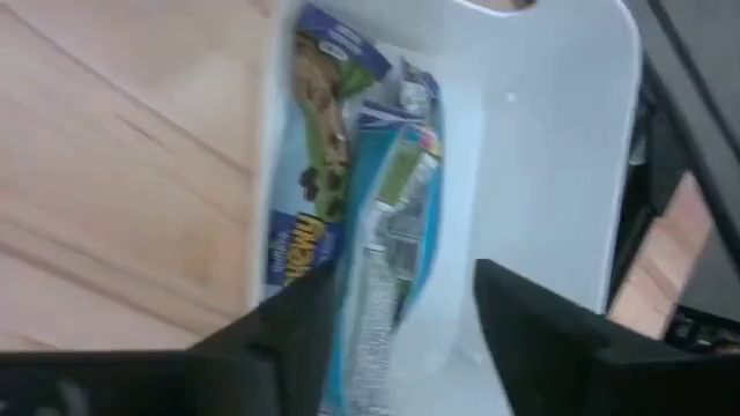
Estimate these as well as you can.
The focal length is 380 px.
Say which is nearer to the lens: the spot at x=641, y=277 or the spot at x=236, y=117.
the spot at x=236, y=117
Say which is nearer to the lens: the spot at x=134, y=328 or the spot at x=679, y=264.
the spot at x=134, y=328
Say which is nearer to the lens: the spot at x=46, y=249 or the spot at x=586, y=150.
the spot at x=46, y=249
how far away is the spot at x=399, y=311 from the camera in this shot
roughly 6.4in
